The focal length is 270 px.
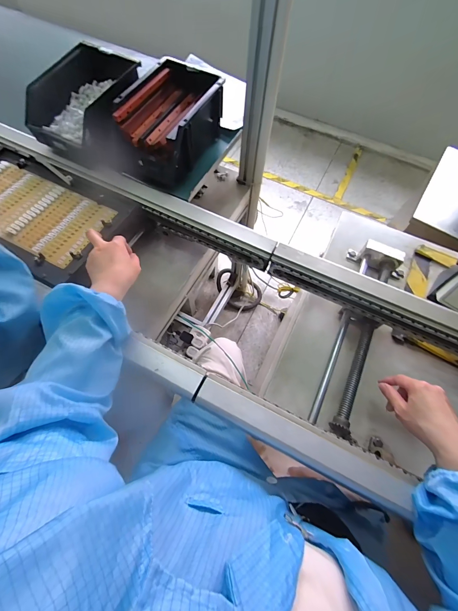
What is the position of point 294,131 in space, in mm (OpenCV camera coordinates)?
(461, -1225, 1899)

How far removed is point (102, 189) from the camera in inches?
22.25

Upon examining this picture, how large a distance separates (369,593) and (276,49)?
0.754 m

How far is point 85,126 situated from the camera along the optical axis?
1.766ft

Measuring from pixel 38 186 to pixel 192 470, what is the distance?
25.03 inches

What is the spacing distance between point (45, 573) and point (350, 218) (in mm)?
793

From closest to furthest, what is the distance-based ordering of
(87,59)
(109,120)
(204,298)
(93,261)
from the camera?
1. (93,261)
2. (109,120)
3. (87,59)
4. (204,298)

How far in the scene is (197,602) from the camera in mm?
155

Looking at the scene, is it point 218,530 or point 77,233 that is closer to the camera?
point 218,530

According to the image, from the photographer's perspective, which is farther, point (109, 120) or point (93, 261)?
point (109, 120)

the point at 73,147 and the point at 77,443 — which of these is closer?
the point at 77,443

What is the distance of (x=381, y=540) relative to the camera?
522 millimetres

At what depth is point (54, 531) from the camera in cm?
15.4

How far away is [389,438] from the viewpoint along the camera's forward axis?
1.557ft

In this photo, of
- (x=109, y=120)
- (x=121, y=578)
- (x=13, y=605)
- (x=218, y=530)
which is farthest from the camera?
(x=109, y=120)

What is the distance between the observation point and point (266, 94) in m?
0.554

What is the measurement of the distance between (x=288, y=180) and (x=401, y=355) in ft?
4.815

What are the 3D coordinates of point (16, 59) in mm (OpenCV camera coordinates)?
(-664, -767, 842)

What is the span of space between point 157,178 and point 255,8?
0.324 m

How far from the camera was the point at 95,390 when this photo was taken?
358 millimetres

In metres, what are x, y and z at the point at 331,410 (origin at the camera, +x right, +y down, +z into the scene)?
(0.194, 0.197, 0.508)

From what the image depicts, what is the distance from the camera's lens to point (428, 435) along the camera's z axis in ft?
1.159

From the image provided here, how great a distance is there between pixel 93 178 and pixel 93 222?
113mm
